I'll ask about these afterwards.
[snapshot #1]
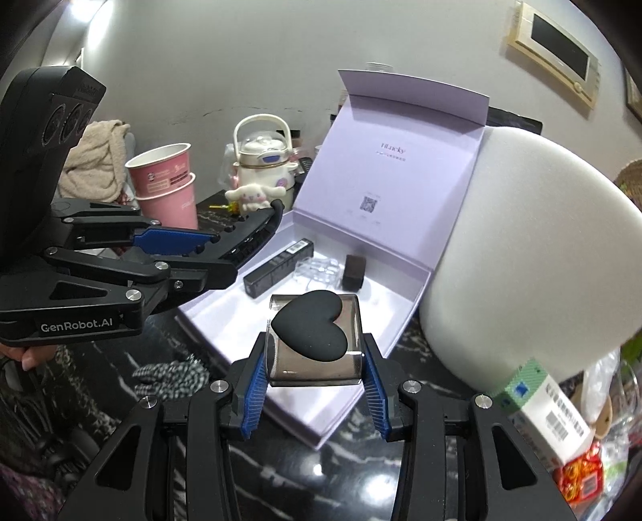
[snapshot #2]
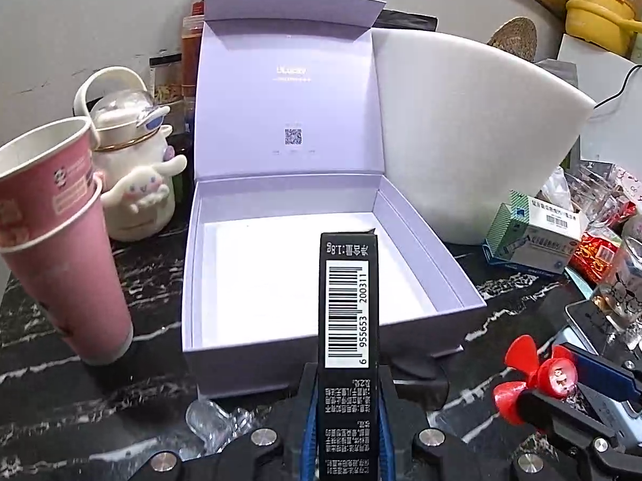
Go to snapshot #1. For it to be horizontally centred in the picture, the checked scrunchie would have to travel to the right.
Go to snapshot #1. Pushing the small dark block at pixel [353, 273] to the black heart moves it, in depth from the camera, closer
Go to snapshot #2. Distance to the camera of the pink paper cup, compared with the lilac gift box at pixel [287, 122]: closer.
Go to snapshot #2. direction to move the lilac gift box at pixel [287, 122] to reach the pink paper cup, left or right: left
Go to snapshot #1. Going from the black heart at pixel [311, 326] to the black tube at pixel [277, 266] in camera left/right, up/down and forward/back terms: 4.7 centimeters to the left, 3.1 centimeters up and 20.9 centimeters forward.
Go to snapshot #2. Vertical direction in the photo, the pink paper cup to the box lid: up.
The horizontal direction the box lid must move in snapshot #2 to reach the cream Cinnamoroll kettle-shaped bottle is left.
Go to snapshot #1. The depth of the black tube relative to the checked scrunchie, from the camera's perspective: farther.
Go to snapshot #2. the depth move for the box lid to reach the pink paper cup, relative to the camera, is closer
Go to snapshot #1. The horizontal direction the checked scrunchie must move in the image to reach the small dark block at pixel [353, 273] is right.
